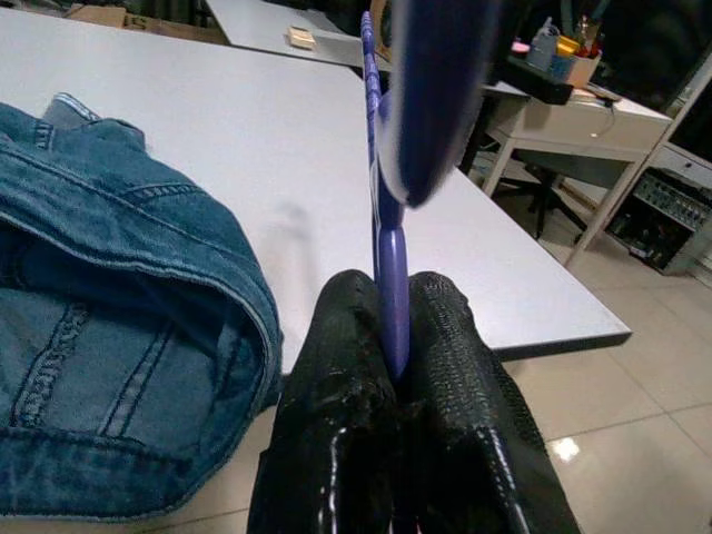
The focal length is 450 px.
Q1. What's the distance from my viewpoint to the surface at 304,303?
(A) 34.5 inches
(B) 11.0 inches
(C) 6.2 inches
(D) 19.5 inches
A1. (B)

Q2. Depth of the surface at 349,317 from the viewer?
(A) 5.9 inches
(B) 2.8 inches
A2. (B)

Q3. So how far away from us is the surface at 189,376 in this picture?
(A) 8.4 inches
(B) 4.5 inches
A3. (A)

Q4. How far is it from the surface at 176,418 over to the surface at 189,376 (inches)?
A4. 0.8 inches

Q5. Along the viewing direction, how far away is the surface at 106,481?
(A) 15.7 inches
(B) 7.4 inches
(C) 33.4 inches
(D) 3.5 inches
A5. (B)

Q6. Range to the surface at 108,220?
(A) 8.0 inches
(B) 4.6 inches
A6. (A)

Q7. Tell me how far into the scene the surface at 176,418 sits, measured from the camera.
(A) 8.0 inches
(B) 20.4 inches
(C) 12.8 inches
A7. (A)

